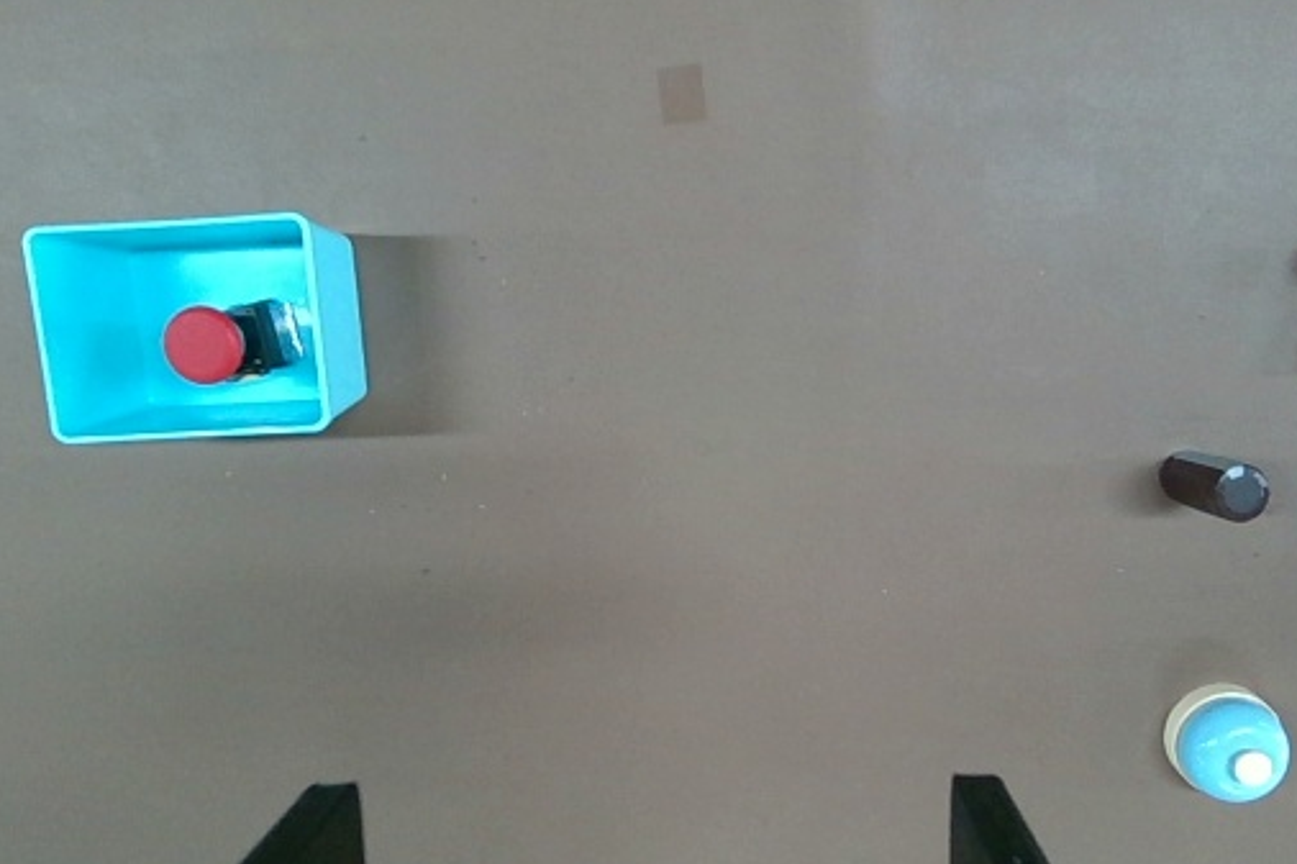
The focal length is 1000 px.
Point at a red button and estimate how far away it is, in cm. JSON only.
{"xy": [201, 337], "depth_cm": 48.2}
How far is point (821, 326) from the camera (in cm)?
55.0
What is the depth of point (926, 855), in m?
0.599
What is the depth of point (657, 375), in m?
0.557
